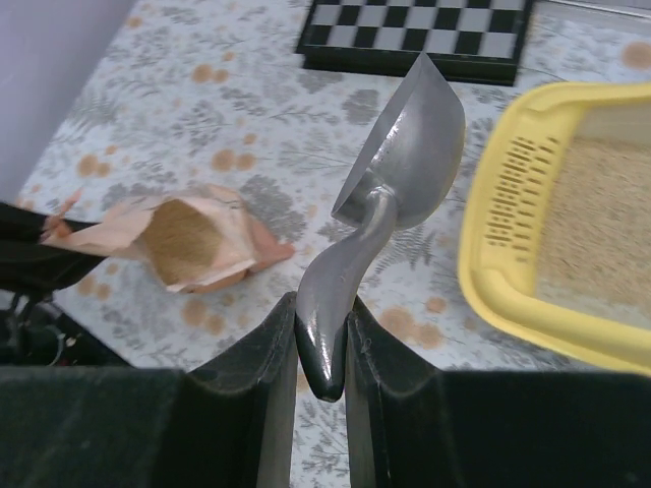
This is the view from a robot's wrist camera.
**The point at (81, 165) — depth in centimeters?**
About 71.8 cm.

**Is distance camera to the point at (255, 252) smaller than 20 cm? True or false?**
False.

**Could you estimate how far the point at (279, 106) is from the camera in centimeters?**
About 62.5 cm.

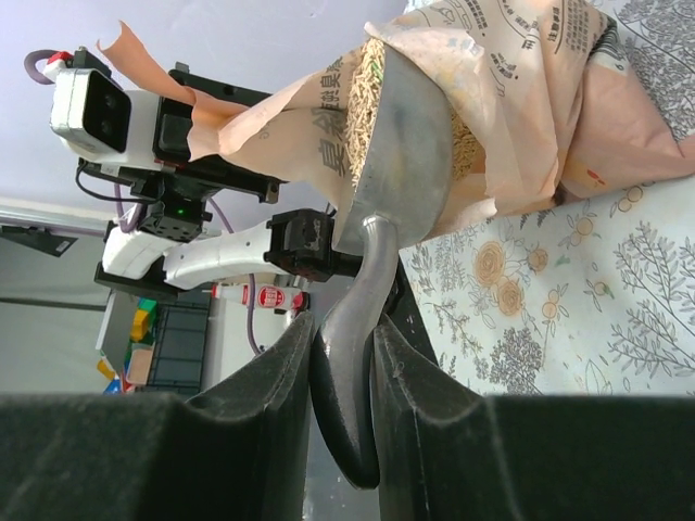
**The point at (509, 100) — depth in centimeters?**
About 20.8 cm.

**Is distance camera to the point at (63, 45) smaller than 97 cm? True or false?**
True.

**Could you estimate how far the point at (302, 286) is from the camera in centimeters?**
About 103.8 cm.

